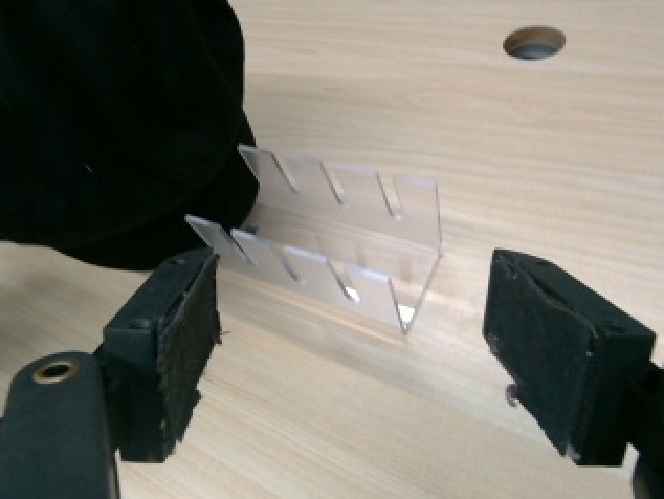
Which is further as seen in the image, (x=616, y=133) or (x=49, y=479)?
(x=616, y=133)

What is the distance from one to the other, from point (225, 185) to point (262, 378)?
130 mm

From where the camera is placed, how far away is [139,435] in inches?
2.78

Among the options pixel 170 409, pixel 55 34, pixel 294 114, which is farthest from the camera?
pixel 294 114

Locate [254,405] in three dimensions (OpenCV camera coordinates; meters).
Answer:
(-0.048, 0.097, 0.280)

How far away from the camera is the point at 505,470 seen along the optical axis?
9.11 inches

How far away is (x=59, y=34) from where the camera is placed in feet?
0.60

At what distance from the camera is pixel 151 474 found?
27.1 centimetres

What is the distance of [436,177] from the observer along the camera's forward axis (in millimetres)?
345

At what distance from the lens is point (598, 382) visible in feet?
0.23

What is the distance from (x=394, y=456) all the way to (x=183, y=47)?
0.782 feet

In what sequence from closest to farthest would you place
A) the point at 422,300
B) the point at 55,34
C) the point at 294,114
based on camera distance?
1. the point at 55,34
2. the point at 422,300
3. the point at 294,114

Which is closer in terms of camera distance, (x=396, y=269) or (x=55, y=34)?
(x=55, y=34)

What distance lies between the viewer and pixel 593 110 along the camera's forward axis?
34.4 centimetres

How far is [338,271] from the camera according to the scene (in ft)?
0.82

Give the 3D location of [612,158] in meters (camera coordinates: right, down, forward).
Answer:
(0.191, -0.062, 0.317)

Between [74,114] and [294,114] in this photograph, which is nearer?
[74,114]

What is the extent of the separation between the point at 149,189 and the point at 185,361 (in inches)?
7.04

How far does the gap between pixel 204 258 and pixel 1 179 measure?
0.16 metres

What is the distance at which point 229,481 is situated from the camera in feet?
0.85

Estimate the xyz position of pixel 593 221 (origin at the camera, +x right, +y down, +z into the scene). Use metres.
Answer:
(0.165, -0.018, 0.295)

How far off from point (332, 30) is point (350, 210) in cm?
27.1

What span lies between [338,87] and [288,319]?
24.1 centimetres
